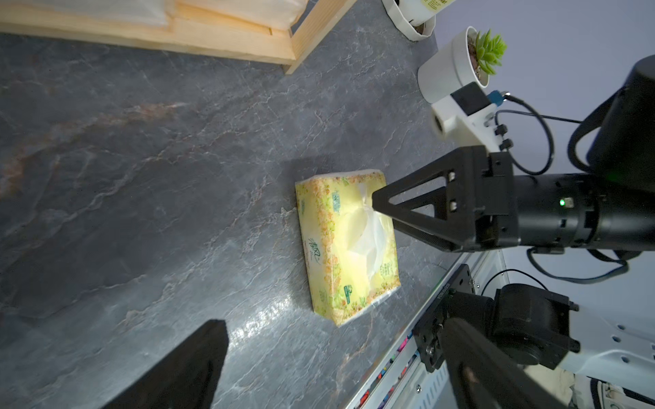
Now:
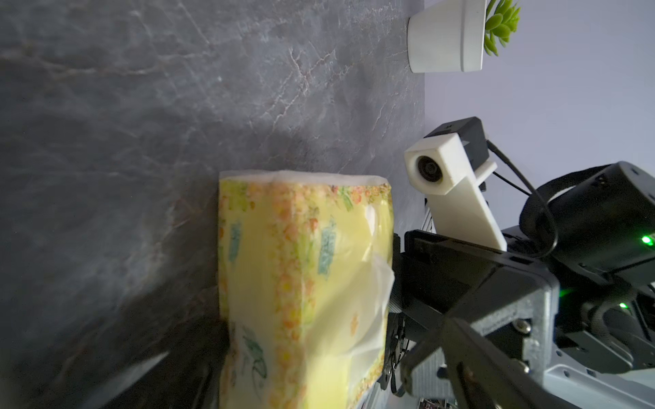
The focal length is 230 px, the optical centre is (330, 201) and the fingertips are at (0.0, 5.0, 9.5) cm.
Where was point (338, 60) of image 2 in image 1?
[347, 110]
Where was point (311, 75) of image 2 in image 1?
[328, 121]
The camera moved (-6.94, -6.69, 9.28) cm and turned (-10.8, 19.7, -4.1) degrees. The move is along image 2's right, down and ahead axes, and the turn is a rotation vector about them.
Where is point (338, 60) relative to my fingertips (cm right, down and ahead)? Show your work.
In image 1: (347, 110)
Lens distortion: small
Without the rotation = (347, 110) rotated by (10.8, -19.7, 4.1) degrees = (273, 50)
Shift in x = 273 - 338 = -65 px
Pixels from centre = 273 - 330 = -57 px
Depth = (focal length · move right - pixels from centre · move ahead) / shift = (230 · (-6.94) - (-57) · 9.28) / (-65) = (-1596.2 - (-528.96)) / (-65) = -1067.24 / (-65) = 16.4 cm
Right of the camera ≈ 0.6 cm
Down from the camera ≈ -9.4 cm
Offset = (right, down, depth) - fingertips = (0.6, -9.4, 16.4) - (0.0, 5.0, 9.5) = (0.6, -14.4, 6.9) cm
If I closed now, would that point be between the fingertips? no
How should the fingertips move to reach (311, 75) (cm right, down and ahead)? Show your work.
In image 1: (328, 121)
Lens distortion: small
Without the rotation = (328, 121) rotated by (10.8, -19.7, 4.1) degrees = (250, 58)
Shift in x = 250 - 311 = -61 px
Pixels from centre = 250 - 330 = -80 px
Depth = (focal length · move right - pixels from centre · move ahead) / shift = (230 · (-6.94) - (-80) · 9.28) / (-61) = (-1596.2 - (-742.4)) / (-61) = -853.8 / (-61) = 14.0 cm
Right of the camera ≈ -1.2 cm
Down from the camera ≈ -7.2 cm
Offset = (right, down, depth) - fingertips = (-1.2, -7.2, 14.0) - (0.0, 5.0, 9.5) = (-1.2, -12.2, 4.5) cm
If I closed now, would that point be between the fingertips? no
